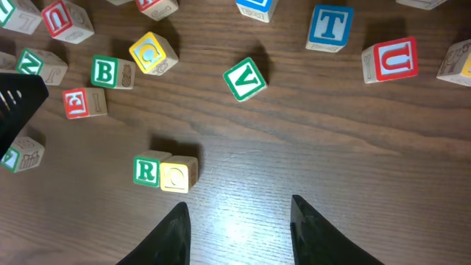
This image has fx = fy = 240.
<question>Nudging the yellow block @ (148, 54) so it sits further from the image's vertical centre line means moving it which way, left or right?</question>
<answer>Left.</answer>
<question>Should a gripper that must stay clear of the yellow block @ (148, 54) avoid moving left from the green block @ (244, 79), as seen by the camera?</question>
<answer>Yes.</answer>
